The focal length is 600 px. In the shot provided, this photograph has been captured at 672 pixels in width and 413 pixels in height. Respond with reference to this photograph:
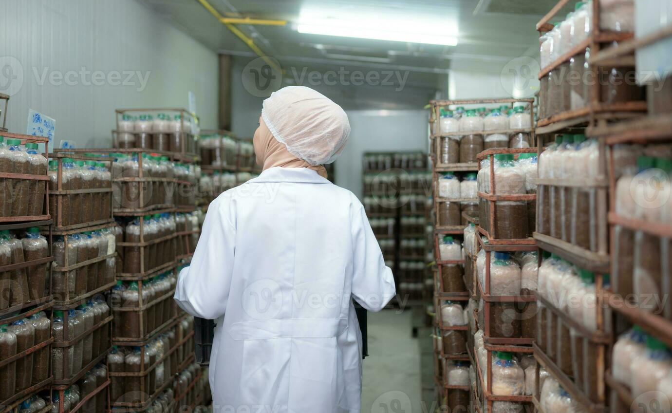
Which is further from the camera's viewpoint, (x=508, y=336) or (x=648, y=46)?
(x=508, y=336)

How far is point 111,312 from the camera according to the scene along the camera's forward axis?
4717 millimetres

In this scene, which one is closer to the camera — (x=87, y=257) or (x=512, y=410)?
(x=512, y=410)

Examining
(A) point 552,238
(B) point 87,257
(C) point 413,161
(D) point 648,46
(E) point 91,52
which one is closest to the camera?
(D) point 648,46

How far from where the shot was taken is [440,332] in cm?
577

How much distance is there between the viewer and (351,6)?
6.96m

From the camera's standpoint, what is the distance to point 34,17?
503cm

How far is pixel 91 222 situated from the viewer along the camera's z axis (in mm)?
4292

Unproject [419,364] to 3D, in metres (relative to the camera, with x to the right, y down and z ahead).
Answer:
(1.11, 2.11, 8.01)

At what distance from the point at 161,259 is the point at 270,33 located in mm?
4874

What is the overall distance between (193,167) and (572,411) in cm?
508

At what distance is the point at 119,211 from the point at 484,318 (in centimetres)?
309

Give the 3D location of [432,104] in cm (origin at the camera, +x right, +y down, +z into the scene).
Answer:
(90, -95, 561)

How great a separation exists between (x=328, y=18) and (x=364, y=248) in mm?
5459

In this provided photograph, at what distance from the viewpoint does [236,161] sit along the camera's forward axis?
855 centimetres

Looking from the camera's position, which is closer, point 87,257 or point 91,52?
point 87,257

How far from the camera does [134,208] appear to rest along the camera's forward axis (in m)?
4.96

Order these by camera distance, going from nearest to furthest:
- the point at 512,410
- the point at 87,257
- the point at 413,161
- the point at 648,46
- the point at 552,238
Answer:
1. the point at 648,46
2. the point at 552,238
3. the point at 512,410
4. the point at 87,257
5. the point at 413,161

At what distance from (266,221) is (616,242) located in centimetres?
143

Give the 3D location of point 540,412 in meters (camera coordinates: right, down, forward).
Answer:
(0.93, 0.94, 2.73)

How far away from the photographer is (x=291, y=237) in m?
2.71

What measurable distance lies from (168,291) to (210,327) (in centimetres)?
274

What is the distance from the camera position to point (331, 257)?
2751 mm
